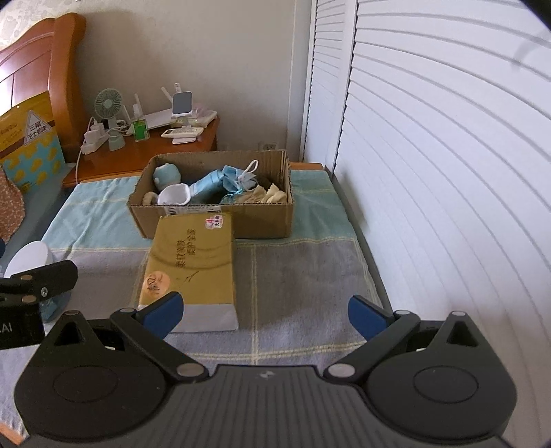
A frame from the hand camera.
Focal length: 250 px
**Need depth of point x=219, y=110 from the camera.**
roughly 89.8 centimeters

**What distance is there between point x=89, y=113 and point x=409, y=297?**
roughly 119.8 centimeters

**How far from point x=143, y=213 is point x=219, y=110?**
roughly 74.2 centimeters

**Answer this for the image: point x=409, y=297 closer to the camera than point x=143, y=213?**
yes

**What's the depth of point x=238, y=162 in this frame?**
roughly 40.7 centimeters

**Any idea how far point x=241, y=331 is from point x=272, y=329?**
roughly 3.3 centimeters

